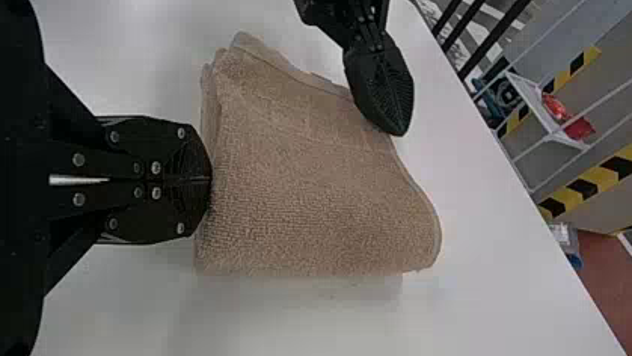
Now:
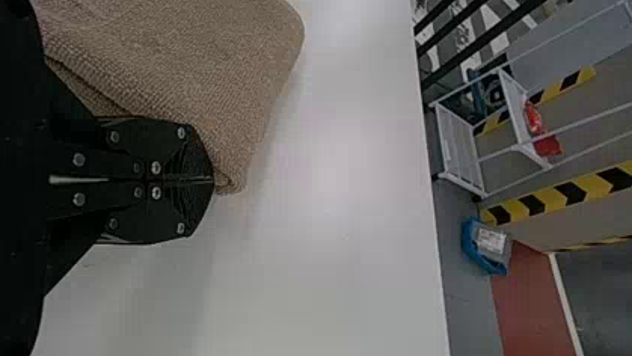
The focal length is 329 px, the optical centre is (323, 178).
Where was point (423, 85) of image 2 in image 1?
hidden
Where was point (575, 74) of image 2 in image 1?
[580, 57]
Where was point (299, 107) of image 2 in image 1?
[411, 148]
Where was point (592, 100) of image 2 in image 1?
[606, 75]
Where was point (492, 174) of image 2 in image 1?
[532, 169]
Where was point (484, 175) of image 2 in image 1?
[524, 173]
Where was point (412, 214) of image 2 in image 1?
[520, 210]
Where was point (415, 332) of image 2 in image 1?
[568, 301]
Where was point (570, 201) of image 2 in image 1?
[622, 175]
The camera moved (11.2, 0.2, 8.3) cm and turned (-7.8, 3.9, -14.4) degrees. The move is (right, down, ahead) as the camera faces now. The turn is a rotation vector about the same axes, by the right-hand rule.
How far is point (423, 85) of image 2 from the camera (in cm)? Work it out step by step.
Match in image 1: hidden, so can't triangulate
Estimated depth ≈ 214.9 cm
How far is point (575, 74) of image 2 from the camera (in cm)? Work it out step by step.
Match in image 1: (580, 57)
Lens distortion: small
With the camera's turn undone = (580, 57) rotated by (7.8, -3.9, 14.4) degrees = (583, 78)
Disparity in x = 583 - 575 = 8 px, too small to triangulate
Estimated depth ≈ 184.3 cm
